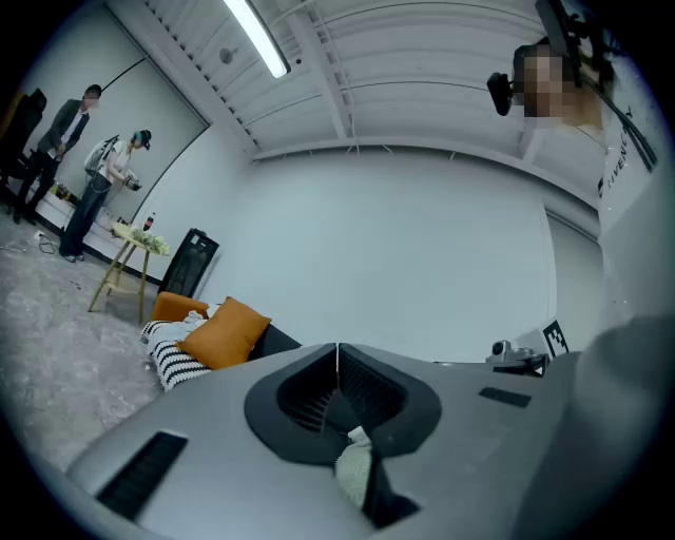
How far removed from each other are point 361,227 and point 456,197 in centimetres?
83.1

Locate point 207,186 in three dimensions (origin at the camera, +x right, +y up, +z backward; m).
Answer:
(-2.060, 1.280, -1.950)

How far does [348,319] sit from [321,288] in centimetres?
29.7

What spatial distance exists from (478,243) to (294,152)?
2.654 metres

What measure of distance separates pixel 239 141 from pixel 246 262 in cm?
234.4

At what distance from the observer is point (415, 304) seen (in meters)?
0.889

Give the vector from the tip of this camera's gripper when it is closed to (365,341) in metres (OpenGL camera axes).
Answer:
(0.162, -0.395, -0.784)

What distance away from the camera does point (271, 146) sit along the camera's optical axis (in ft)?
7.495

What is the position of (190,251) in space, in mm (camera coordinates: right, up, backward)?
(-1734, 178, -1484)

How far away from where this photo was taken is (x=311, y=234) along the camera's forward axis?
4.481ft

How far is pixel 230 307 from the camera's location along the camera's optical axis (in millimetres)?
903

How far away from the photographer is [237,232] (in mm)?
1805

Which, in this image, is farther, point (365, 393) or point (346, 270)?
point (346, 270)

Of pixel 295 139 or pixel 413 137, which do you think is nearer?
pixel 413 137

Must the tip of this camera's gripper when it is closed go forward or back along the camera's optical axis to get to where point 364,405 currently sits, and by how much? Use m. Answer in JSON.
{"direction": "back", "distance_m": 0.036}

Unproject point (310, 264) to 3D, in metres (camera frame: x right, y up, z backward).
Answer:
(-0.209, 0.019, -1.242)

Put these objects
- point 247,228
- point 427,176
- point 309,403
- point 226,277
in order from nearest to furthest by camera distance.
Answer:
point 309,403 → point 427,176 → point 226,277 → point 247,228

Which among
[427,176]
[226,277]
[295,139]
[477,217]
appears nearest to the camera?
[477,217]

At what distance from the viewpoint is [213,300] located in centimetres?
148.5

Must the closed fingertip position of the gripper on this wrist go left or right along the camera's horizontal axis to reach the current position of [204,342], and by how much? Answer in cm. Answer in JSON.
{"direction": "left", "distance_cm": 68.9}

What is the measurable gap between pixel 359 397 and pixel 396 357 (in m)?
0.033

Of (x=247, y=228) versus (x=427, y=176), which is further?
(x=247, y=228)

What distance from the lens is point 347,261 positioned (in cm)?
115.1

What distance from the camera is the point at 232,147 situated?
2.036m

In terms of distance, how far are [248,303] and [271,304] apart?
0.912 ft

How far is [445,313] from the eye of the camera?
2.650 ft

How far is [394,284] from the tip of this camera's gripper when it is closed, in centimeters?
94.0
